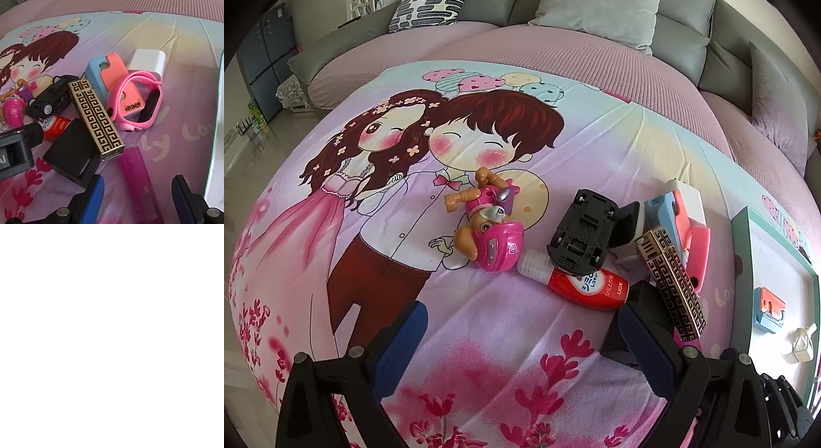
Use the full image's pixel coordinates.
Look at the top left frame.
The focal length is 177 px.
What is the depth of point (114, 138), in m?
0.134
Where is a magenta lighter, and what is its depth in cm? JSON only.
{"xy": [143, 194], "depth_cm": 13.3}
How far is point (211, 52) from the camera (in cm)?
21.5
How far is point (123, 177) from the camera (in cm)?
15.1
